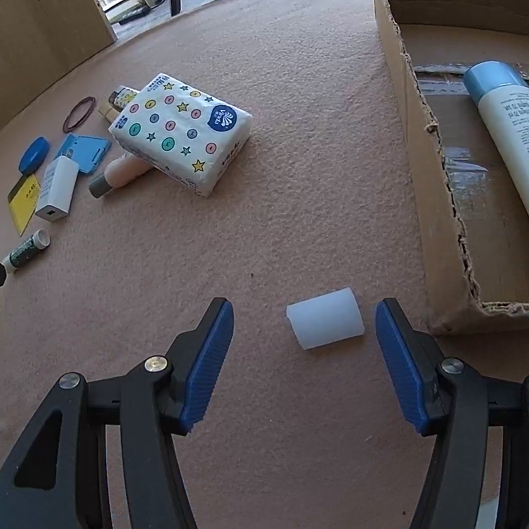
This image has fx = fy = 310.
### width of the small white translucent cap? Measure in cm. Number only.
2.9

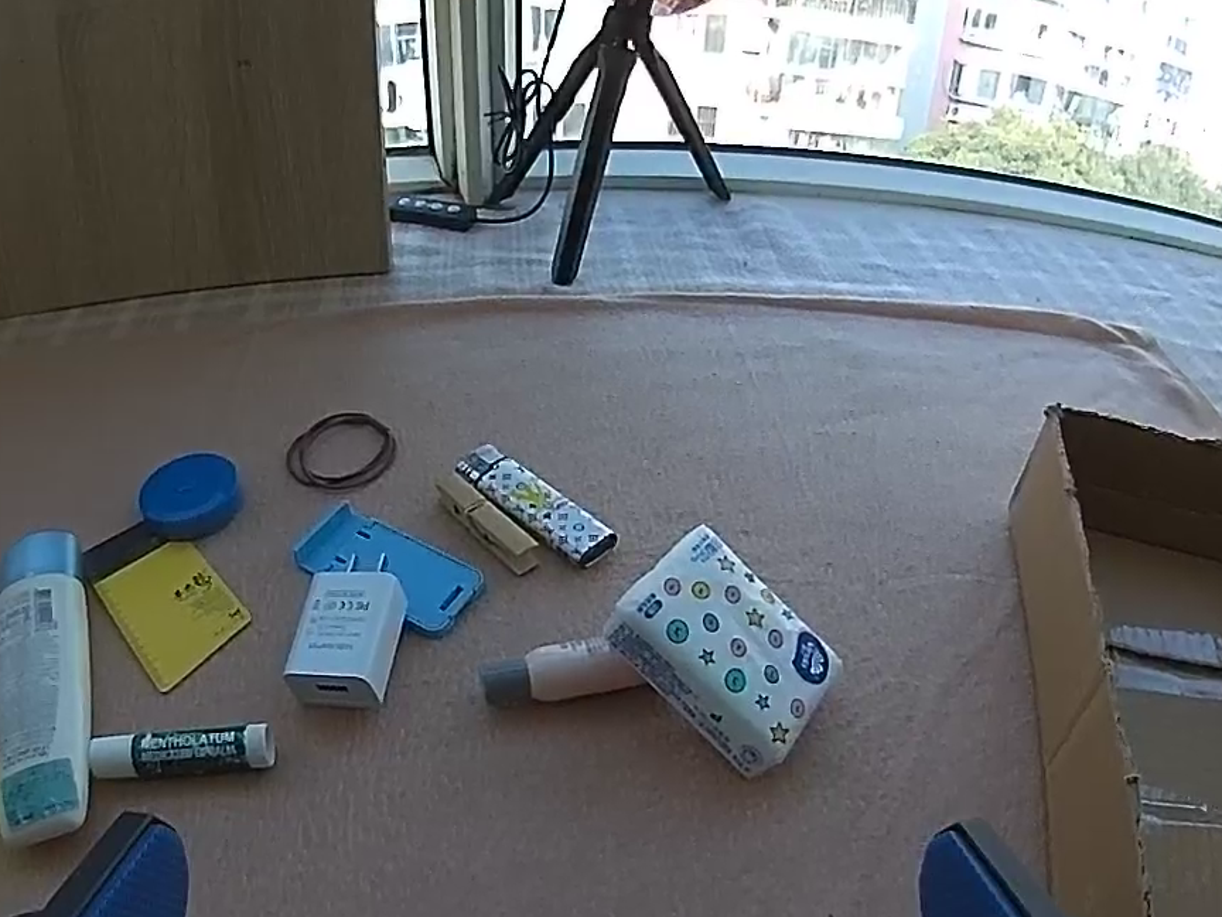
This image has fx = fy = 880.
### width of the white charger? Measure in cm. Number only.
3.9

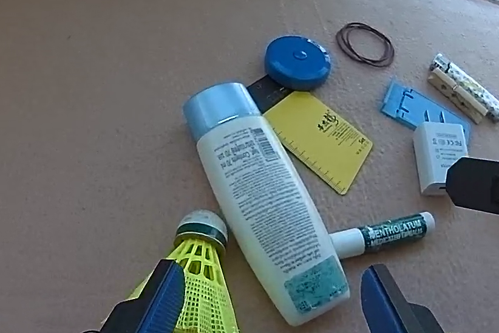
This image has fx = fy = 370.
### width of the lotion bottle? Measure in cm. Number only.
4.6

